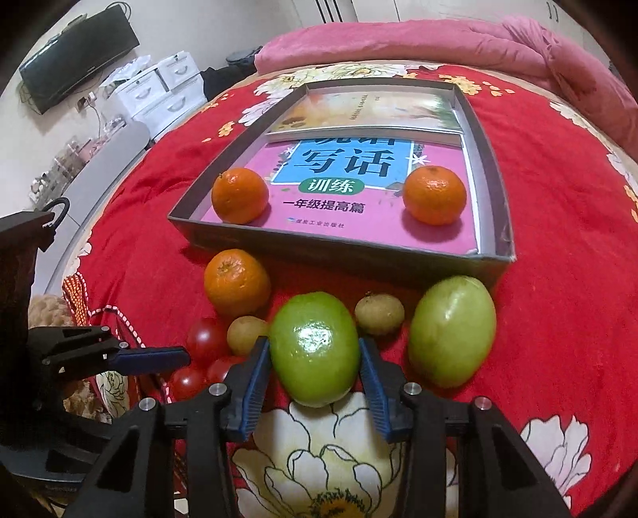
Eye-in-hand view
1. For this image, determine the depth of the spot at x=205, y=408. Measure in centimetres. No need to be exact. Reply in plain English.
The distance between the lens and the spot at x=205, y=408 is 6 cm.
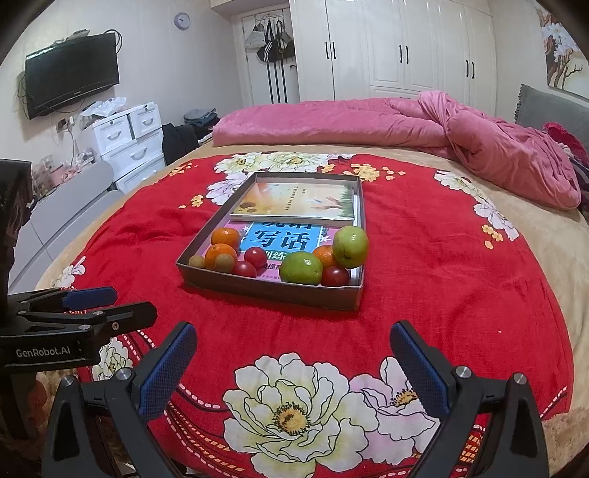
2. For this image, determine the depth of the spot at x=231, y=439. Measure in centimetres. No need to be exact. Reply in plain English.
The distance between the lens and the spot at x=231, y=439 is 14 cm.
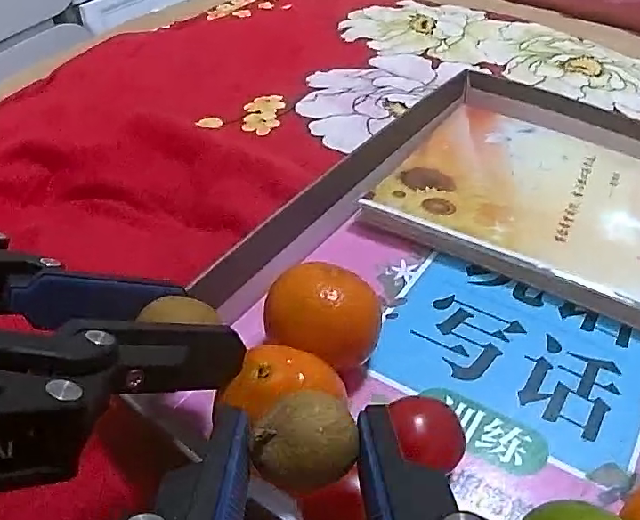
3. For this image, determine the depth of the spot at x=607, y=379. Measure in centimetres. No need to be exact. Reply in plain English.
The distance between the lens and the spot at x=607, y=379 is 18 cm.
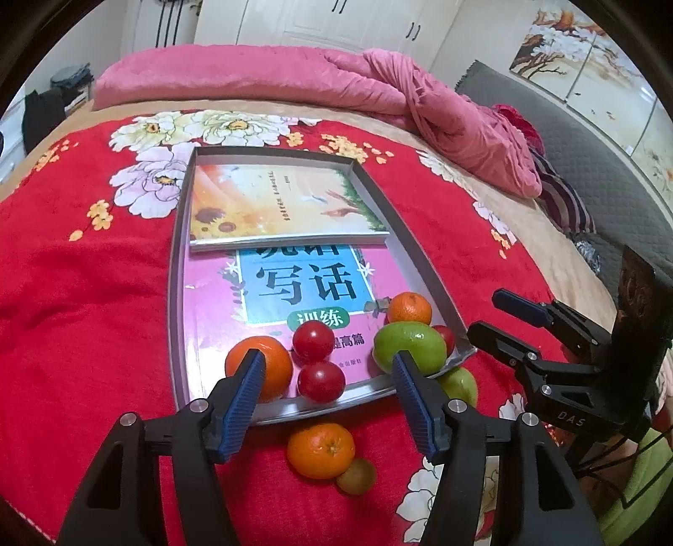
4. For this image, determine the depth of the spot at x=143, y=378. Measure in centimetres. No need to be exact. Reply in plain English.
The distance between the lens and the spot at x=143, y=378 is 13 cm.
